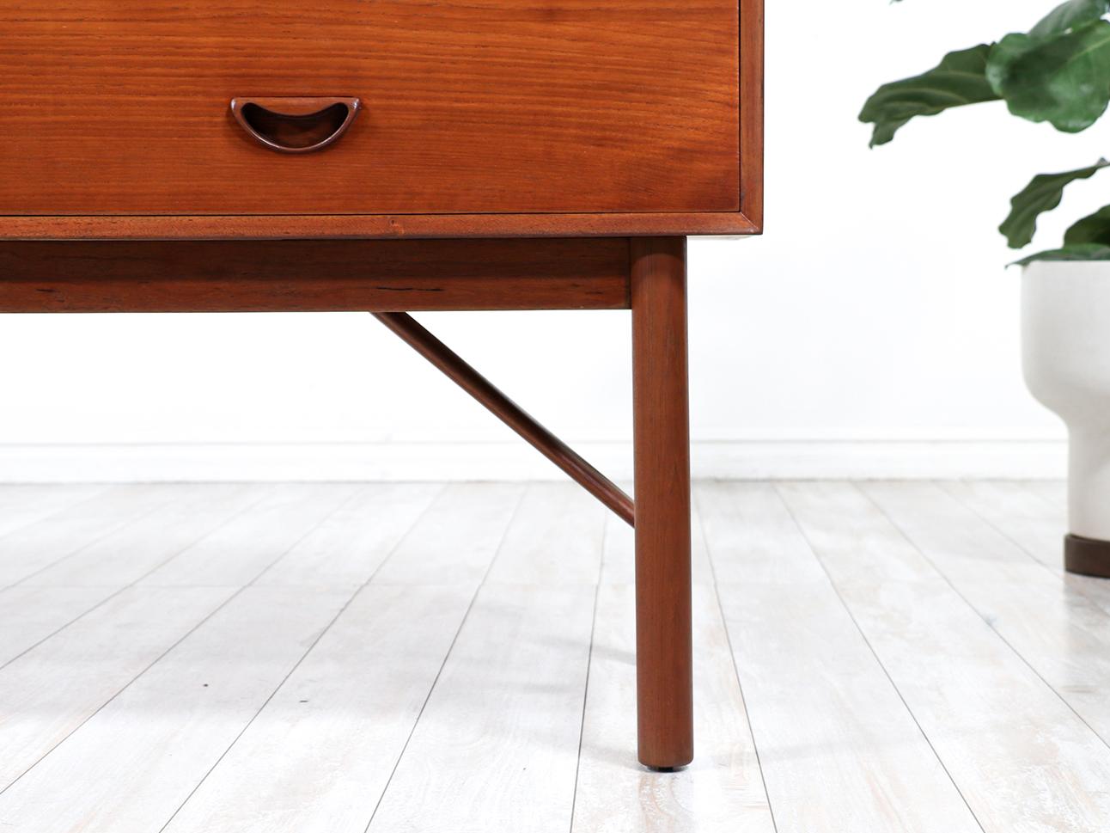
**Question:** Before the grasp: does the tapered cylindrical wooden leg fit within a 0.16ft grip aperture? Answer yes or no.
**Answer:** yes

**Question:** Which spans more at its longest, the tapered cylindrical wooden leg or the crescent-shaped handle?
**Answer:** the tapered cylindrical wooden leg

